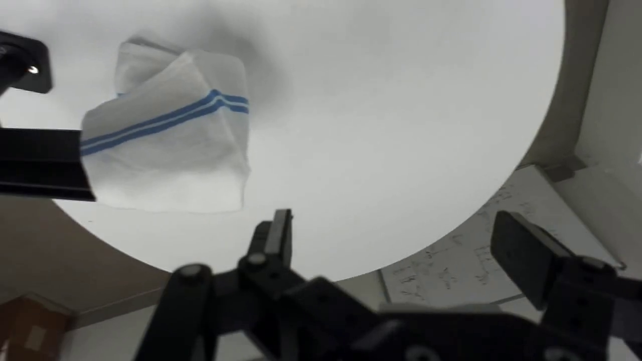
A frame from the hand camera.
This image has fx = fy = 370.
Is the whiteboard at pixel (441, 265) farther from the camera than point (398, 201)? yes
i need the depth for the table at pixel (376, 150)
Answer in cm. 66.4 cm
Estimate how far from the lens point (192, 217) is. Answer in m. 0.730 m
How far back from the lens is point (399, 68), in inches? 22.0 in
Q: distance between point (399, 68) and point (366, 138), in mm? 133 mm
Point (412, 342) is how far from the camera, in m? 0.075 m
